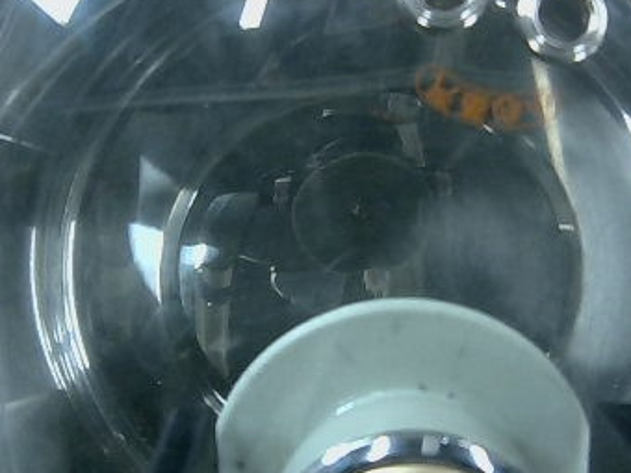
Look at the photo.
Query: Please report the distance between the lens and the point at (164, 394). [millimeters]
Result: 278 millimeters
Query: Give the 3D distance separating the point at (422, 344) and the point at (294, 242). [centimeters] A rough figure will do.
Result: 14 centimeters
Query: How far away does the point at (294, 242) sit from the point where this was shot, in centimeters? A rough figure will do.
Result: 28 centimeters
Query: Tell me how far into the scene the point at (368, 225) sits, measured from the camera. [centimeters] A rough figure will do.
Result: 28 centimeters
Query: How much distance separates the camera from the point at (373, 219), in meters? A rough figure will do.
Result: 0.28 meters
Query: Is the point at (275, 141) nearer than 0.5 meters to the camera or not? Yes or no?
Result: yes
